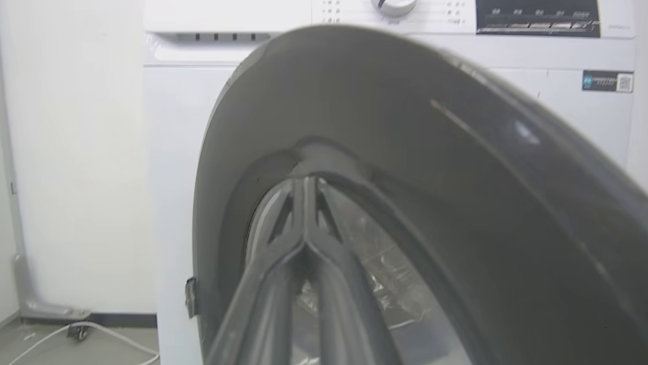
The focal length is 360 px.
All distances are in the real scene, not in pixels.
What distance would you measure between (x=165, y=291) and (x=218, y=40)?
0.327 m

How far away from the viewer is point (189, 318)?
18.18 inches

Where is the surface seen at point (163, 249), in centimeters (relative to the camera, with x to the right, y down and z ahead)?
(-20.5, 8.6, 45.1)

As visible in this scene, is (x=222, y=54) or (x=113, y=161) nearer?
(x=222, y=54)

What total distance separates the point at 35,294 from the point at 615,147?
4.887 feet

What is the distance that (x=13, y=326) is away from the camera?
1.067 metres

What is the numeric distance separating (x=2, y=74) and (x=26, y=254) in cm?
54.6

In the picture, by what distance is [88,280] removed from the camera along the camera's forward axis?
1.081m

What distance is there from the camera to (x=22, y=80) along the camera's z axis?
3.072ft

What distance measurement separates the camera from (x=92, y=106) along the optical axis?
3.143 ft

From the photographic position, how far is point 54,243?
3.446ft

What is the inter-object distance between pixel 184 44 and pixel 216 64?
0.151 feet

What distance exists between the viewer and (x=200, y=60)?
415mm

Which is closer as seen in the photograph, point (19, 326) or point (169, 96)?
point (169, 96)

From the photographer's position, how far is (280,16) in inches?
16.32

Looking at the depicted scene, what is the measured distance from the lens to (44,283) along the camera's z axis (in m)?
1.079

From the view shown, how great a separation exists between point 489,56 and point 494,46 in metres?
0.013

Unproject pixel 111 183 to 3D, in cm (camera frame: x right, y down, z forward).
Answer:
(-62.2, 0.4, 101.0)

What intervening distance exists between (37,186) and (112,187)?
0.759 ft

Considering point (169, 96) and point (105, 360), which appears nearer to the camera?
point (169, 96)

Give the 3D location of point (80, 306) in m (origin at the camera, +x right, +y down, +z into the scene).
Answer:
(-0.773, 0.396, 1.099)
